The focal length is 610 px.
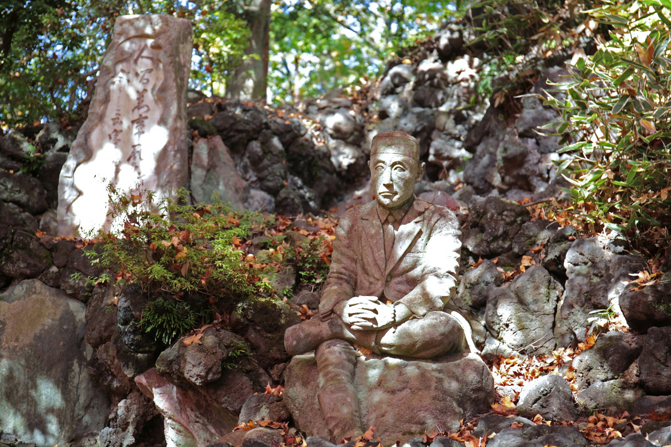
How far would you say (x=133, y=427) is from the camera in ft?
19.1

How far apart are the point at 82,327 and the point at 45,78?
181 inches

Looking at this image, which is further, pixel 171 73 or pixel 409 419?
pixel 171 73

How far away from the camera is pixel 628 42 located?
20.9 ft

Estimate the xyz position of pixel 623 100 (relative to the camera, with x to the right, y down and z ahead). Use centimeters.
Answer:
(257, -110, 541)

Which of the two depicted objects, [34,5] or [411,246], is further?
[34,5]

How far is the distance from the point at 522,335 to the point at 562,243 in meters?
1.04

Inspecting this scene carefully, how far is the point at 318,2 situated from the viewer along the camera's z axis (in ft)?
47.6

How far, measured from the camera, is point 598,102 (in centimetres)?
579

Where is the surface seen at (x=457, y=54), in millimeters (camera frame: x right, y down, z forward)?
(2206, -3052, 10992)

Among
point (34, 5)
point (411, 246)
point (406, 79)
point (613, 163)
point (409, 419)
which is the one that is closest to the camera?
point (409, 419)

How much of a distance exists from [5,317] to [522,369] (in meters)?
5.31

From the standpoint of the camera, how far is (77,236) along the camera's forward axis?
746 centimetres

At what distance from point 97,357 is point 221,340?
1916mm

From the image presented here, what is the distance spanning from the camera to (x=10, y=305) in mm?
6535

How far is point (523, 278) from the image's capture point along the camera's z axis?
20.0ft

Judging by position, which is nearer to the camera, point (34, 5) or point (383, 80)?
point (34, 5)

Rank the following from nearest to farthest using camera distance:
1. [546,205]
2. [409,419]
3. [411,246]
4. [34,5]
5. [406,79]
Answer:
[409,419], [411,246], [546,205], [34,5], [406,79]

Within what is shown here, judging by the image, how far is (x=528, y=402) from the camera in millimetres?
4633

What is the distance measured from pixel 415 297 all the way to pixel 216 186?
5319 millimetres

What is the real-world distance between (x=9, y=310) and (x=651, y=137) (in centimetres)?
664

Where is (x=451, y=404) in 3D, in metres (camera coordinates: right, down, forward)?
(0.81, 1.27, 4.24)

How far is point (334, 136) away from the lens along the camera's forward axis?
35.5ft
